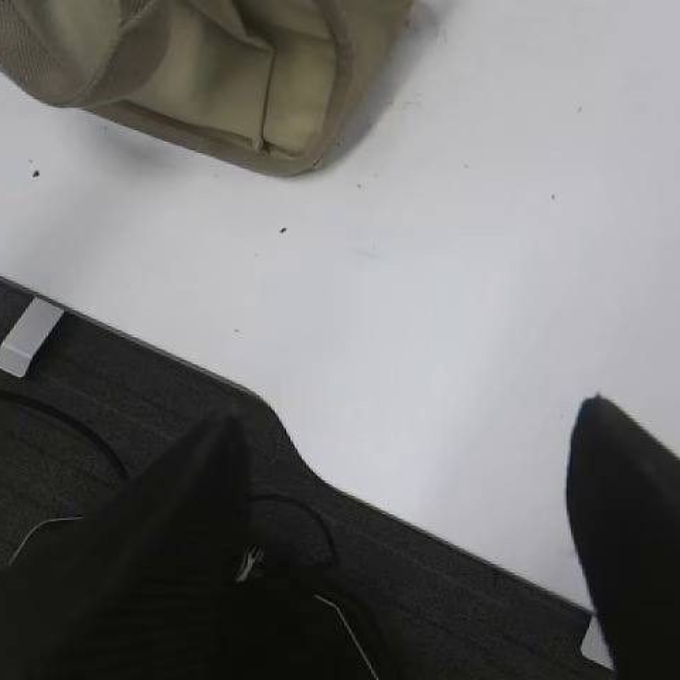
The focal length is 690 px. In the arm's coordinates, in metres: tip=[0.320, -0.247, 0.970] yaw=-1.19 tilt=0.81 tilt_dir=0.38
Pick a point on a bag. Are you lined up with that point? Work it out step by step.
Bag: at (251, 84)
Going straight down, the gripper lands at: (399, 581)
Gap right in the image ≈ -0.069 m
Gap up in the image ≈ 0.204 m
Image right, in the arm's axes = (cos(yaw), sin(yaw)) = (cos(-1.19), sin(-1.19)) = (0.372, -0.928)
Image up, in the arm's axes = (-sin(yaw), cos(yaw)) = (0.928, 0.372)
Move = gap right × image right + gap up × image up = -0.069 × (0.372, -0.928) + 0.204 × (0.928, 0.372) = (0.164, 0.140) m
Goal = tip + move = (0.320, -0.247) + (0.164, 0.140) = (0.484, -0.107) m
Distance to move = √(0.164² + 0.140²) = 0.216 m
Lined up (within 0.02 m)? 0.216 ≥ 0.02, so no
